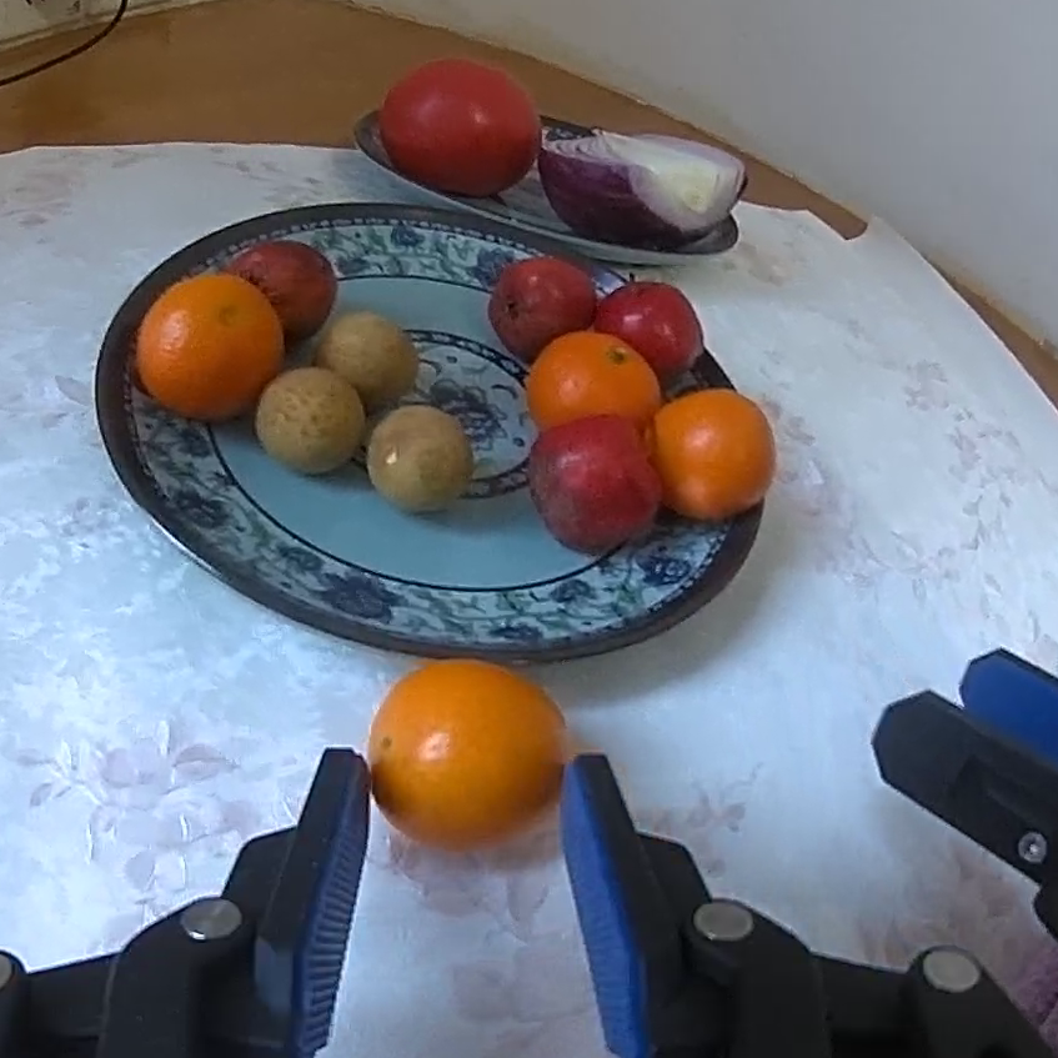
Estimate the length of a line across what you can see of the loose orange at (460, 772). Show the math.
Physical size ≈ 3.1 cm
Endpoints: (439, 848), (491, 664)
Apparent size = √((491 - 439)² + (848 - 664)²) = 191 px
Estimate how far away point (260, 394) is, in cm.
16.9
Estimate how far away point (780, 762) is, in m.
0.162
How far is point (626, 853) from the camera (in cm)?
9.1
